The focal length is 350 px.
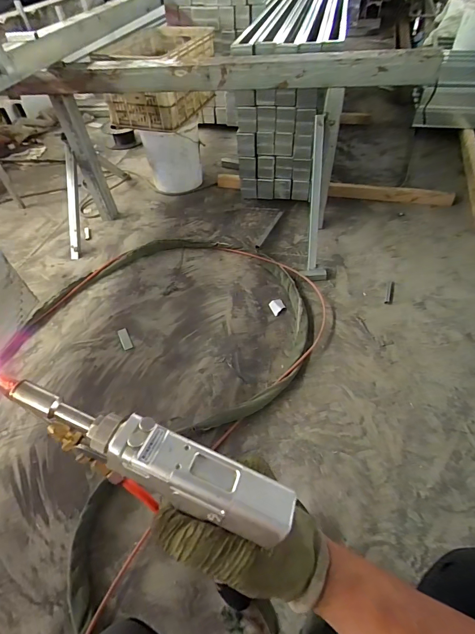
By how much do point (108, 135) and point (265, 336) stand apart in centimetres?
189.1

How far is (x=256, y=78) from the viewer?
1.134 m

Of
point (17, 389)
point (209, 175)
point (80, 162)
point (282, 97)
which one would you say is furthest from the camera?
point (209, 175)

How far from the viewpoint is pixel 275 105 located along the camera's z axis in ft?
4.368

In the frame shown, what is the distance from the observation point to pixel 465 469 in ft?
2.862

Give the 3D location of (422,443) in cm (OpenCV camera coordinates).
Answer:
(50.7, 34.7, 94.8)

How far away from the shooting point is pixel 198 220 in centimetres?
168.0

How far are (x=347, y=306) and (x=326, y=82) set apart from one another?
75.9cm

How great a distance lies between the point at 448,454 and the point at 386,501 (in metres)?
0.212

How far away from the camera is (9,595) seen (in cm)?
77.8

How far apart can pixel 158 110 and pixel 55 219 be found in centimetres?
78.0

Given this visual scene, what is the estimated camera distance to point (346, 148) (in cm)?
206.6

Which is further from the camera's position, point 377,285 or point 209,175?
point 209,175

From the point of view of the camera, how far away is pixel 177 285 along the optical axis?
138.9 cm

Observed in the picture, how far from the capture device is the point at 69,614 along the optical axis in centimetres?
73.9

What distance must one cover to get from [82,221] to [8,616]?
59.67 inches

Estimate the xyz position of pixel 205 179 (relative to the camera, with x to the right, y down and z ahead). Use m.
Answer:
(-0.177, -0.771, 1.940)

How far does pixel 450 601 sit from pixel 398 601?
0.596ft

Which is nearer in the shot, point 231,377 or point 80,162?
point 231,377

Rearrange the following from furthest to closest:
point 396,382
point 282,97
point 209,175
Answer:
1. point 209,175
2. point 282,97
3. point 396,382

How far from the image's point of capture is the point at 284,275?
138.2 cm

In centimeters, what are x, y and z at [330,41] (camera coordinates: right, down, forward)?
(32.3, -95.2, 119.5)

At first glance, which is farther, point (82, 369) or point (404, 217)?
point (404, 217)
